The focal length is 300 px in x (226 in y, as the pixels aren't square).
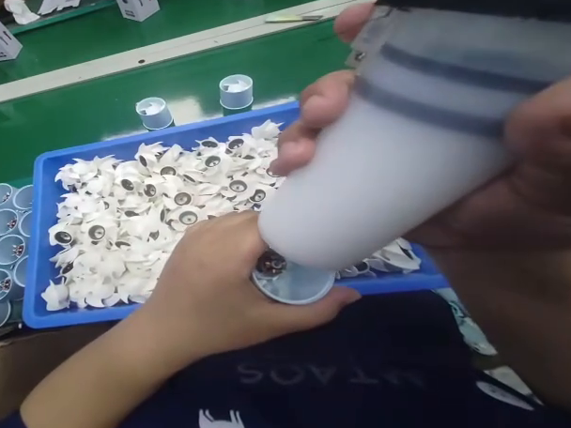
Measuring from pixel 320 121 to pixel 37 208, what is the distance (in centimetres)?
38.3

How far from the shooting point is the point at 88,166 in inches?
13.83

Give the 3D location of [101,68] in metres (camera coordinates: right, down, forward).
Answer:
(-0.375, -0.420, 0.508)

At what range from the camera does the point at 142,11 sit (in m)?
0.564

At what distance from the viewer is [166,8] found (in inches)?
25.79

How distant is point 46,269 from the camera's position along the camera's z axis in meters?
0.303

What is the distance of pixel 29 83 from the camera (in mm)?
475

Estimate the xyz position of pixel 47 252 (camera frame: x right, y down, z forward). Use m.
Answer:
(-0.286, 0.074, 0.308)

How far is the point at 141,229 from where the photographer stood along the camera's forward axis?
0.324 meters

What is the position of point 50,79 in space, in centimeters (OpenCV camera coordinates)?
(-49.5, -39.5, 48.1)

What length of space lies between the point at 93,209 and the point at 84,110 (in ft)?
1.533

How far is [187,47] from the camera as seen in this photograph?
54.3 centimetres

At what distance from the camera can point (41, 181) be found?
32.2 centimetres

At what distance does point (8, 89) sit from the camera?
18.42 inches
